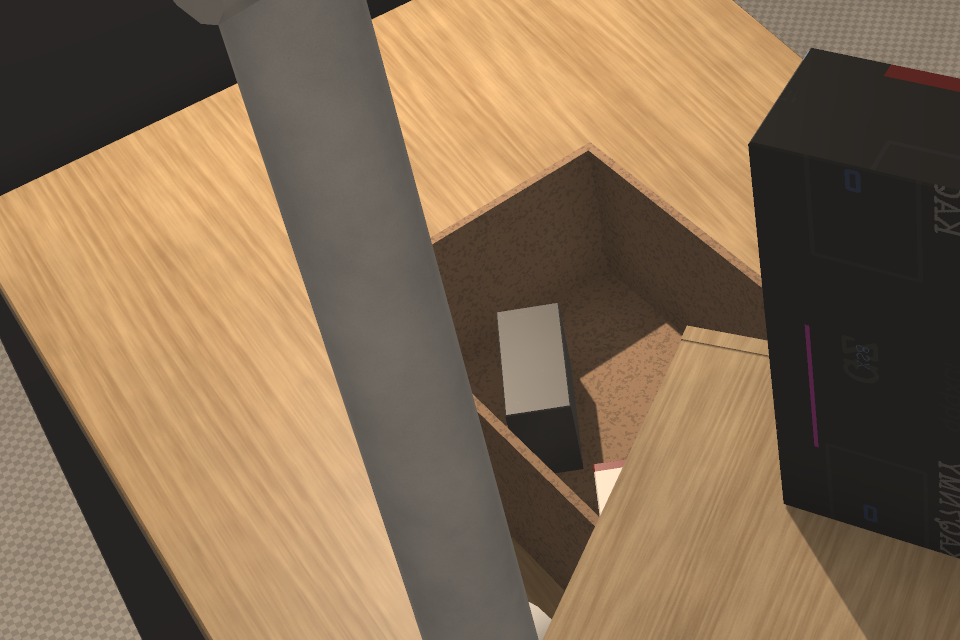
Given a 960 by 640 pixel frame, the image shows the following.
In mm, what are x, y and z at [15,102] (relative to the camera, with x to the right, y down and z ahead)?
(-365, -171, 1680)

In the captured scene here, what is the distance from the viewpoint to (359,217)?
895 millimetres

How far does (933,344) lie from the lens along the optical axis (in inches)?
31.80

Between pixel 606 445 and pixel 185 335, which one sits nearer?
pixel 606 445

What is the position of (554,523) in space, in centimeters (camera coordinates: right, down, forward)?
(4.5, 12.4, 130.1)

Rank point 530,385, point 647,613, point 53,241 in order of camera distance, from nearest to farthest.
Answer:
1. point 647,613
2. point 530,385
3. point 53,241

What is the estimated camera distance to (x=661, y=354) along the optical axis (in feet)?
4.86

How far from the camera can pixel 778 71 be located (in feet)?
5.49

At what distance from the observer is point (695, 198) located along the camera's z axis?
5.215 feet

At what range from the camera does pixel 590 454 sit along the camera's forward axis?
143.0 cm

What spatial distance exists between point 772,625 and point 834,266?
6.65 inches

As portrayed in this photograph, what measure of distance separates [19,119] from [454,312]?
437 mm

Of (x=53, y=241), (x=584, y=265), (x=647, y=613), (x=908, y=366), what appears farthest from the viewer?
(x=53, y=241)

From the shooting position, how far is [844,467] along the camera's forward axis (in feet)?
2.92

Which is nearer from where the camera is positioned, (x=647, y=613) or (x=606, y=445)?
(x=647, y=613)

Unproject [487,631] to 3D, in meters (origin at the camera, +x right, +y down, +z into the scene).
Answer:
(0.004, 0.159, 1.094)

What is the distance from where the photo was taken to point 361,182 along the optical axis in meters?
0.88

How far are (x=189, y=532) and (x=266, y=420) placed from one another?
10.5 centimetres

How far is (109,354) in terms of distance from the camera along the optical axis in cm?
157.7

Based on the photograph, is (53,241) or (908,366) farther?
(53,241)

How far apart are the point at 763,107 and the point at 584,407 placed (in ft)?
1.07

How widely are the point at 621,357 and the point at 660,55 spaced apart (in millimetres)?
331

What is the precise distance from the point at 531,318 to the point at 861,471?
568mm
